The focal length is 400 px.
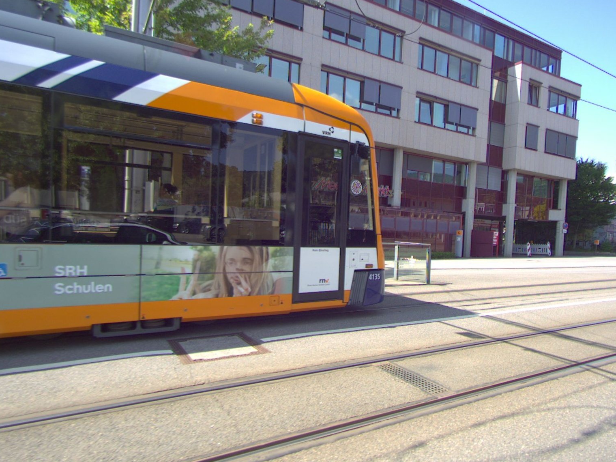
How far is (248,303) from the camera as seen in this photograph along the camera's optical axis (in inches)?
198

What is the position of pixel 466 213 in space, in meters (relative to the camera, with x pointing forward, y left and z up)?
(30.97, -12.28, 1.31)

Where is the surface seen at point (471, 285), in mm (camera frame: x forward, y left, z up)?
(10076, -4158, -1322)

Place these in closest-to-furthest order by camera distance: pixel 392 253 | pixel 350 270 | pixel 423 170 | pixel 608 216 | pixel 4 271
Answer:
pixel 4 271
pixel 350 270
pixel 392 253
pixel 423 170
pixel 608 216

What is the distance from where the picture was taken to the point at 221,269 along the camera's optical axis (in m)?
4.86

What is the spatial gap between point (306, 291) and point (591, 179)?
4366cm

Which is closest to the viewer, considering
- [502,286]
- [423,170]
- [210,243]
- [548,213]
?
[210,243]

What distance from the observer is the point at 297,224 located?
542 centimetres

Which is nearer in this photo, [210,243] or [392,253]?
[210,243]

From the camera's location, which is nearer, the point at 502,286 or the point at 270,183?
the point at 270,183

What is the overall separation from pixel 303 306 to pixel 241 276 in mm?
990

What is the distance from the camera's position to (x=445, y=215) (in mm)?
28199

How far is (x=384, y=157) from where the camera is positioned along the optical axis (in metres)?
6.24

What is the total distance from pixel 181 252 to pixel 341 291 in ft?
7.73

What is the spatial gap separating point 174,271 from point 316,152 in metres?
2.39

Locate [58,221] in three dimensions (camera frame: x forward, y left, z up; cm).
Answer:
(412, 257, 9)

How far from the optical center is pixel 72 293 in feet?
13.3

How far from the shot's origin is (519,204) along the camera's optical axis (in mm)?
35336

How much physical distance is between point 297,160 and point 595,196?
4378 cm

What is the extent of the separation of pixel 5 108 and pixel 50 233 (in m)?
2.42

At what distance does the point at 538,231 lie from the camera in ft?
159

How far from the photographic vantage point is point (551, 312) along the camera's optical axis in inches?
269
